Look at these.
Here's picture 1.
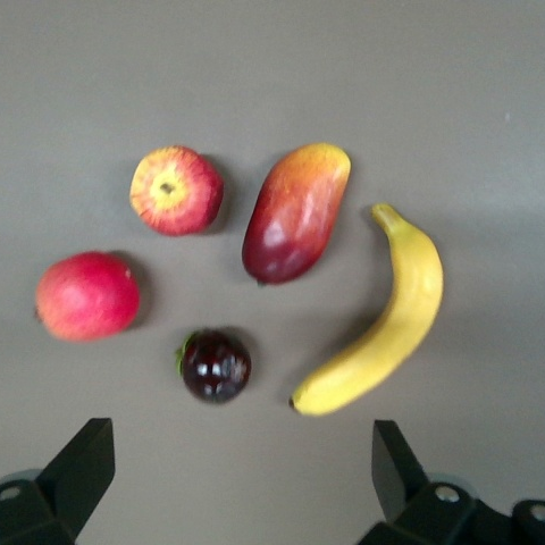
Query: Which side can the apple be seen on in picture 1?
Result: Left
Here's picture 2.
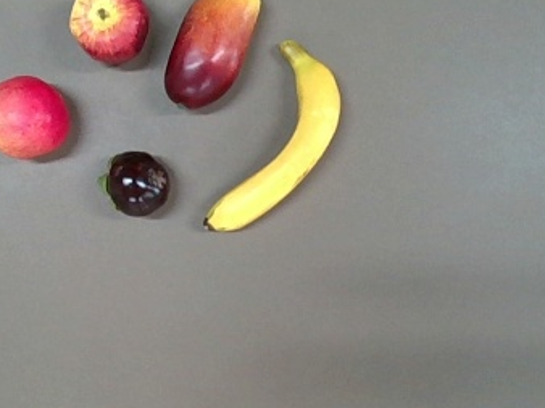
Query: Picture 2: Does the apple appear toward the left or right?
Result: Left
